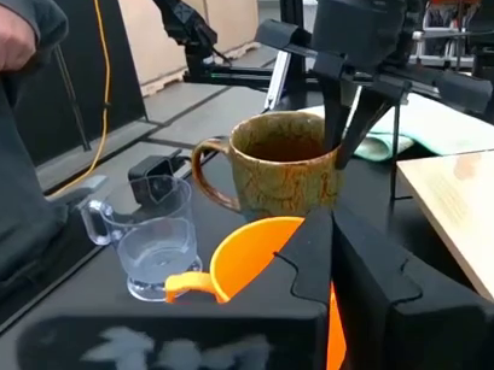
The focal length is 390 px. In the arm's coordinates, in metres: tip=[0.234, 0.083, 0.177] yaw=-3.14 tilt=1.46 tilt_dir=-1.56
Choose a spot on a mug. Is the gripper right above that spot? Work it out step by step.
Mug: pixel (283, 178)
Going straight down, the gripper lands: below the image
Error right in the image ≈ -0.025 m
Error up in the image ≈ 0.181 m
Image right, in the arm's axes = (cos(yaw), sin(yaw)) = (cos(-3.14), sin(-3.14)) = (-1.000, -0.002)
Image up, in the arm's axes = (-sin(yaw), cos(yaw)) = (0.002, -1.000)
Move = error right × image right + error up × image up = -0.025 × (-1.000, -0.002) + 0.181 × (0.002, -1.000) = (0.025, -0.181) m
Goal = tip + move = (0.234, 0.083) + (0.025, -0.181) = (0.259, -0.098) m
Distance to move = √(0.025² + (-0.181)²) = 0.183 m
Lined up (within 0.02 m)? 0.183 ≥ 0.02, so no
